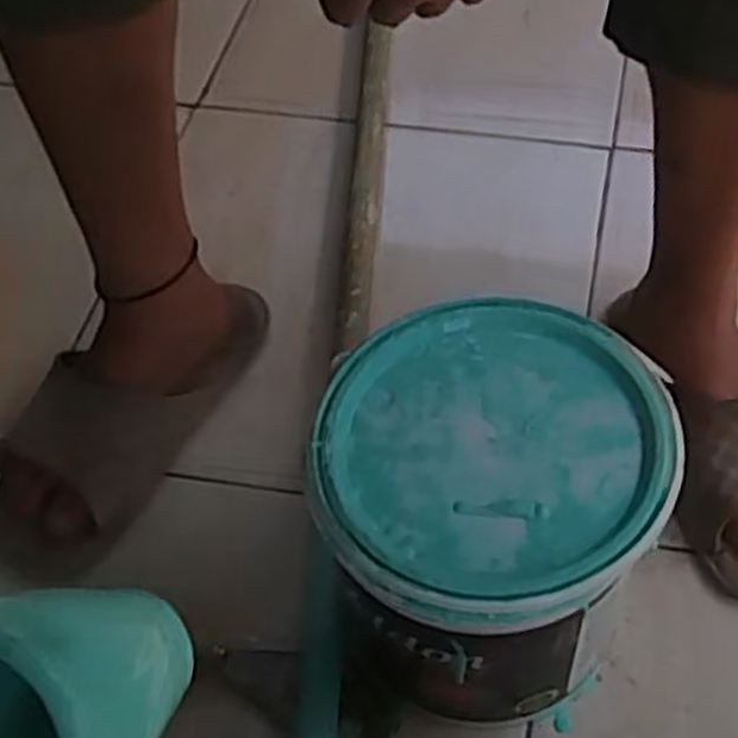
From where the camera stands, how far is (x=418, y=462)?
1.497ft

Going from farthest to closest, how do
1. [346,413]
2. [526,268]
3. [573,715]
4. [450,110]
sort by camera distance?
[450,110]
[526,268]
[573,715]
[346,413]

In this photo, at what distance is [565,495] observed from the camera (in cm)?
43.3

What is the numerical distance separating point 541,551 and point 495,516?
2.8cm

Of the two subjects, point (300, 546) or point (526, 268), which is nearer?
point (300, 546)

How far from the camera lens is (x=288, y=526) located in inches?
25.44

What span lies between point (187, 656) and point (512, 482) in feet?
0.599

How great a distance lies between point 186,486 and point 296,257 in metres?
0.223

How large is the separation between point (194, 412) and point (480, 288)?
0.263 m

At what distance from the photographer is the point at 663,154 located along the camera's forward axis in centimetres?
57.8

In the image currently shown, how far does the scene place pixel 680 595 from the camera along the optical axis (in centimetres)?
58.7

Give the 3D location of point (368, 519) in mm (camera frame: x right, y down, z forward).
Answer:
(0, 72, 442)

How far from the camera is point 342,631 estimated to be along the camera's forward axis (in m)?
0.578

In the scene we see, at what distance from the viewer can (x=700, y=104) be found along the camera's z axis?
20.83 inches

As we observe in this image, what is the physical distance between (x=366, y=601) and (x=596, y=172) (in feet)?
1.623

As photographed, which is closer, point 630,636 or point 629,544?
point 629,544

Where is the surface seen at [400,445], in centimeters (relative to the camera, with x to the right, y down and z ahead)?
(1.6, 3.9, 46.3)

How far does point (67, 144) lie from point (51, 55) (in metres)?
0.053

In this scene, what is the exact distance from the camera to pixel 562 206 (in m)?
0.819

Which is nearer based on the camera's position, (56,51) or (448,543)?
(448,543)

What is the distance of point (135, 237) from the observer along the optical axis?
25.16 inches

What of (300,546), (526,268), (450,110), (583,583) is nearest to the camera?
(583,583)

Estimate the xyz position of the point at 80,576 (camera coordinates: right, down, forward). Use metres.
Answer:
(-0.188, 0.138, 0.630)
